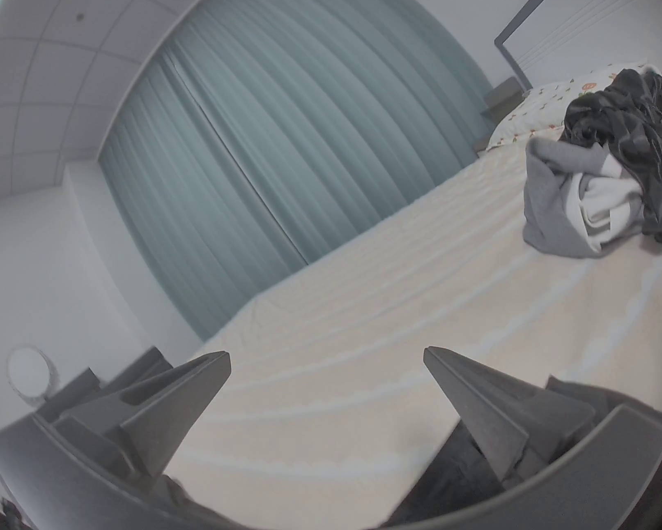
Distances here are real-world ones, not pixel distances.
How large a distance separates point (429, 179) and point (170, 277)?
7.845 feet

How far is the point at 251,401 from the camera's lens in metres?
0.30

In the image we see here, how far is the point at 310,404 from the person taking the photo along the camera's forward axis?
0.23 metres

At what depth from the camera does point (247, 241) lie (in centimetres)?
152.7

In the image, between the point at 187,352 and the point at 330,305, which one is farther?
the point at 187,352

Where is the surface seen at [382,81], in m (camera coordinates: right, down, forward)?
(0.328, -1.099, 1.001)

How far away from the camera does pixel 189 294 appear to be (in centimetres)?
184.0

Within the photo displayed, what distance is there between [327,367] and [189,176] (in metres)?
1.82

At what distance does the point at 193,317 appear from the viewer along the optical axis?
1948 mm

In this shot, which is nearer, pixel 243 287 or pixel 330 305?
pixel 330 305

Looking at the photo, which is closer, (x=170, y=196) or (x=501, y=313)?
(x=501, y=313)

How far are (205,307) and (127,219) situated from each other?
1.30 metres

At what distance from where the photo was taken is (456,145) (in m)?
1.08

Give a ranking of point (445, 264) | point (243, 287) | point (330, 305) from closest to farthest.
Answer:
point (445, 264)
point (330, 305)
point (243, 287)

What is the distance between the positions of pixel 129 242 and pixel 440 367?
2757 mm

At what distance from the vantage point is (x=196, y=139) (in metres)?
1.30

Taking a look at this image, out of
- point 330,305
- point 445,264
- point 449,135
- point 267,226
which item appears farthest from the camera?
point 267,226

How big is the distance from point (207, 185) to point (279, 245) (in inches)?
29.73

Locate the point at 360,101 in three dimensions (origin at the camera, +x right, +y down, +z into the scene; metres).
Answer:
(0.190, -0.987, 1.069)

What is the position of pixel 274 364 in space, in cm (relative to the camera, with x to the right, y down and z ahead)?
(-10.6, 19.1, 38.0)

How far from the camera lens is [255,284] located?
165.0cm

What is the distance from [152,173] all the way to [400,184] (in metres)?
2.11

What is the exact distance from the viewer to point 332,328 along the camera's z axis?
1.244 ft
